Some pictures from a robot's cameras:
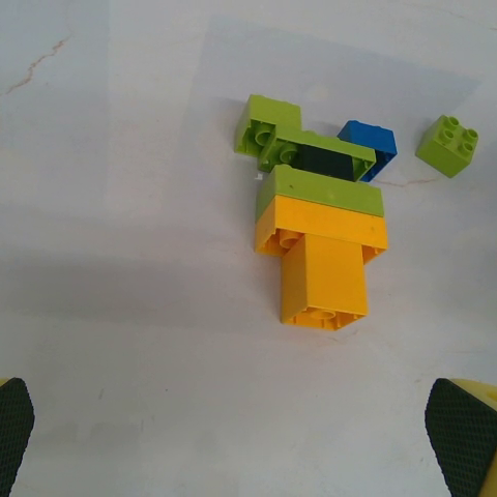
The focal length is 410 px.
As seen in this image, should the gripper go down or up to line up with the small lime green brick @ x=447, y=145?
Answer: Up.
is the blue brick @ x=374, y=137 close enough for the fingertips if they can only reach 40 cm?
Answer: Yes.
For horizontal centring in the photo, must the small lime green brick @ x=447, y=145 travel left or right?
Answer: Left.
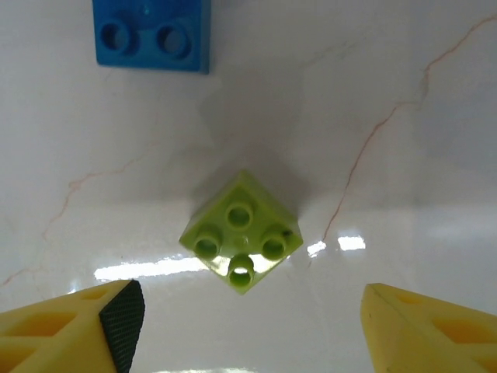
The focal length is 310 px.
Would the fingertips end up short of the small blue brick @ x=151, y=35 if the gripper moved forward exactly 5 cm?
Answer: No.
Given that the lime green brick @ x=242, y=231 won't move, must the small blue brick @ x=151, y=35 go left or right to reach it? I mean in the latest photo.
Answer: Right.
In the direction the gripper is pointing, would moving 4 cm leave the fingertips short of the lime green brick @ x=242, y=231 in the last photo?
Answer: No.
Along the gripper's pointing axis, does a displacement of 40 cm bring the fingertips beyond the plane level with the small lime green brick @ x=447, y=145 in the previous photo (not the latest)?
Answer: Yes.
